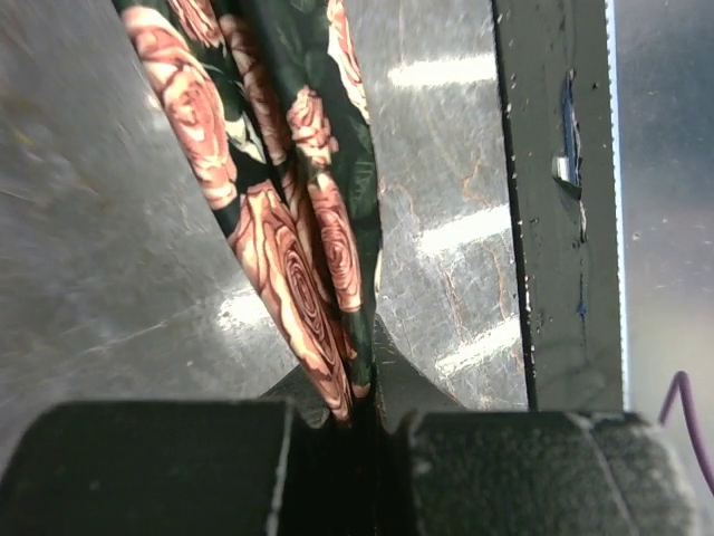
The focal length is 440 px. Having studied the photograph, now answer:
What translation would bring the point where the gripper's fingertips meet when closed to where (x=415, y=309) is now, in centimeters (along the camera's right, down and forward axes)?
(3.3, 0.5, 11.3)

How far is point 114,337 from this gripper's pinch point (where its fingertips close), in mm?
105

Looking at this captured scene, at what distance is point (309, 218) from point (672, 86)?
446 millimetres

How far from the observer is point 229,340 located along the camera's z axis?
0.20 m

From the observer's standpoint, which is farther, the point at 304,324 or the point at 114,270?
the point at 114,270

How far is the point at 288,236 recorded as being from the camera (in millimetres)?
78

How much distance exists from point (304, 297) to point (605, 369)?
1.254 ft

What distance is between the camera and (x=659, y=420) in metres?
0.45

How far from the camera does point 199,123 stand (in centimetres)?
6.3

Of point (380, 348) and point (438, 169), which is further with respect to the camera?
point (438, 169)

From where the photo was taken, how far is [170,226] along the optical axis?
0.18 metres

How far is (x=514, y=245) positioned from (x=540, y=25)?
14.8cm

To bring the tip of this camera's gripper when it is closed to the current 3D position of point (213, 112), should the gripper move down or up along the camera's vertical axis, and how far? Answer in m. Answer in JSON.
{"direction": "up", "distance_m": 0.042}

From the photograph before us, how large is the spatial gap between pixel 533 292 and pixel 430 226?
11.2 centimetres

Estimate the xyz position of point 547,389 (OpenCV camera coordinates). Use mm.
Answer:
(144, 94, 341)

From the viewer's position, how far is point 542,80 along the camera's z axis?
29.8cm

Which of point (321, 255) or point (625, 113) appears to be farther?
point (625, 113)

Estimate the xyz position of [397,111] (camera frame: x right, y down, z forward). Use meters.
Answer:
(0.019, -0.087, 0.240)

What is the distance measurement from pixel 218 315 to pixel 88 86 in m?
0.10

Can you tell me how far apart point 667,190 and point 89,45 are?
45.6 centimetres

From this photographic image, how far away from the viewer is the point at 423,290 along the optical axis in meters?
0.26

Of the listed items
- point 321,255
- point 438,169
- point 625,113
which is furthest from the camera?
point 625,113

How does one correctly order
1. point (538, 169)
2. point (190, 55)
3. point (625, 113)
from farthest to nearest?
point (625, 113), point (538, 169), point (190, 55)

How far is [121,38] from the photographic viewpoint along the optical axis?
6.62 inches

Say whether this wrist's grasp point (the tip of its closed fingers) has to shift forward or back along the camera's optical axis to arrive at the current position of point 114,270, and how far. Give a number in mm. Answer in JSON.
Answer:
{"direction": "forward", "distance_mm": 27}

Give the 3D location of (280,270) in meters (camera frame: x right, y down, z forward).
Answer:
(-0.014, 0.000, 0.075)

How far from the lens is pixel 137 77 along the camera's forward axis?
173 mm
